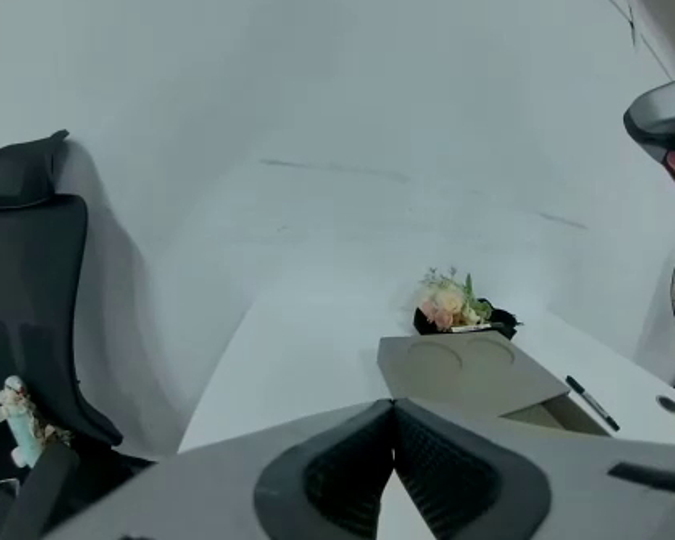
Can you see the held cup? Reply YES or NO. NO.
Give a pixel on the box, and its distance along the optical axis in centimetres. (469, 373), 28.7 centimeters
What's the depth to the flowers at (453, 305)? Reply in plain English. Estimated at 44.4 centimeters.
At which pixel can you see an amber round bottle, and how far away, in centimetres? I don't see any amber round bottle in this image.
